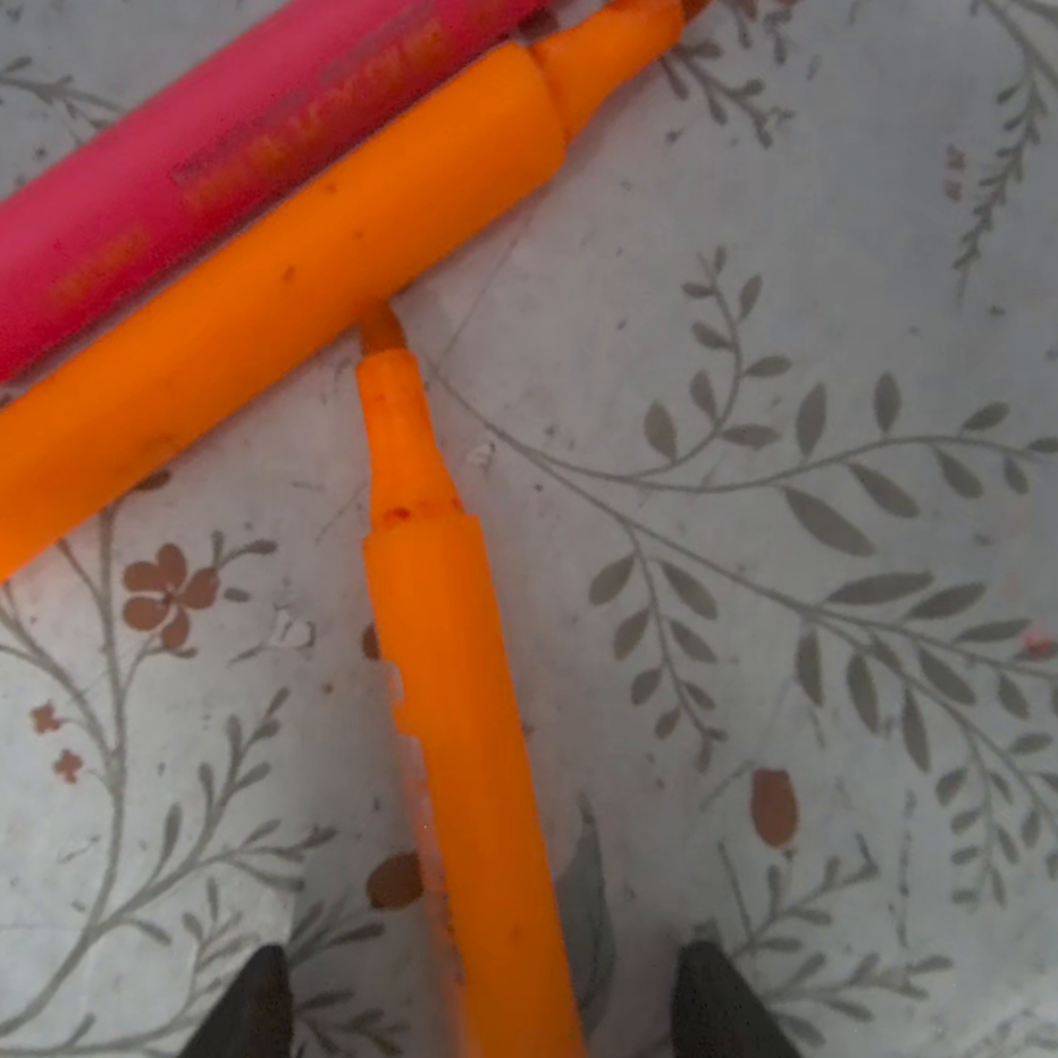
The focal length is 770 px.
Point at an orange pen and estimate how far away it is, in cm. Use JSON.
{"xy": [452, 697], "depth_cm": 8.6}
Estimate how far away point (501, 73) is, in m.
0.087
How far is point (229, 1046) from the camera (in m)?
0.076
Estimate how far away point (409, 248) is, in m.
0.092
